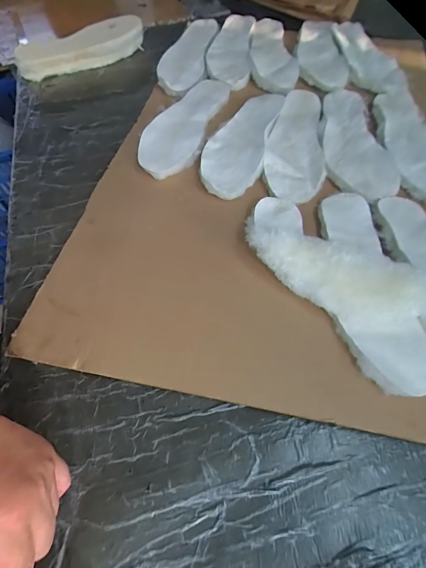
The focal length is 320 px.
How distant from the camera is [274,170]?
45.4 centimetres

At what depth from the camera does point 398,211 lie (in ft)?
1.342

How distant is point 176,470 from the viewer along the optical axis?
0.285m

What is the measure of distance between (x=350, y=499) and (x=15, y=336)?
0.362 metres

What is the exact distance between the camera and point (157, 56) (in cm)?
65.8

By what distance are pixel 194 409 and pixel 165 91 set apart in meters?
0.546

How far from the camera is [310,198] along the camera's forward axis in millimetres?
436

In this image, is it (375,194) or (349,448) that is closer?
(349,448)

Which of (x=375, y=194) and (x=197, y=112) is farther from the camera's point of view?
(x=197, y=112)

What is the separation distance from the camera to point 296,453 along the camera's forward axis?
0.962 ft

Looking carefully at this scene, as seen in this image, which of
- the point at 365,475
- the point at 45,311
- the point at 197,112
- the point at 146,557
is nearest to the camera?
the point at 146,557

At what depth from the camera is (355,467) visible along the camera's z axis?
286 millimetres

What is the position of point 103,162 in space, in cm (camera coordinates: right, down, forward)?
(-17.2, -19.2, 50.2)

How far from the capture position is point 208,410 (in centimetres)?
31.3

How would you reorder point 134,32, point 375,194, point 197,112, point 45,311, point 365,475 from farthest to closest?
1. point 134,32
2. point 197,112
3. point 375,194
4. point 45,311
5. point 365,475

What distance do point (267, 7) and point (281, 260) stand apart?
28.49 inches

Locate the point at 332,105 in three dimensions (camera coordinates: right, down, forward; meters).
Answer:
(0.199, -0.299, 0.534)

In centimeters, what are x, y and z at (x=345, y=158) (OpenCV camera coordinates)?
(19.2, -18.2, 46.3)

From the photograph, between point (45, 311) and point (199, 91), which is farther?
point (199, 91)

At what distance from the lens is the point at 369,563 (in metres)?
0.250

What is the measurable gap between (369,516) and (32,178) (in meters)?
0.582

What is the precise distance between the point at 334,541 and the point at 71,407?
25.9 centimetres

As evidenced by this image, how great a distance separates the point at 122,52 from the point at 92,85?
10.9cm
